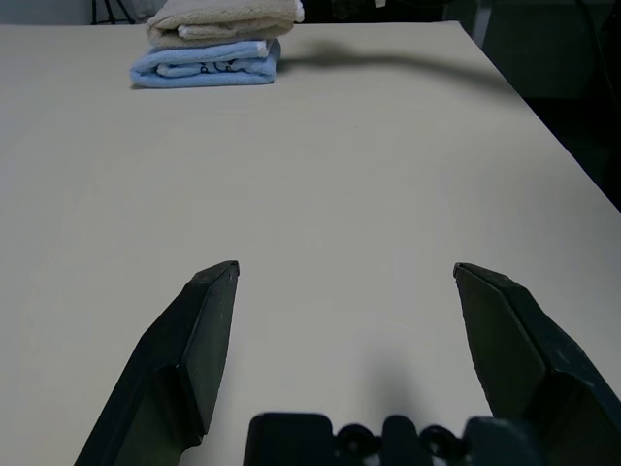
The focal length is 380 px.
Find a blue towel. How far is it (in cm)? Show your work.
Pixel: (243, 63)
Edges: (132, 67), (276, 62)
Span in the image = √((276 - 132)² + (67 - 62)²) = 144 px
Actual span ≈ 17.5 cm
Depth = focal length × actual span / span in the image = 380 × 17.5 / 144 = 46.2 cm
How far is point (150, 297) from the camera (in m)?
0.215
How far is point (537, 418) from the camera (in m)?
0.079
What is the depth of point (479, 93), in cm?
43.7
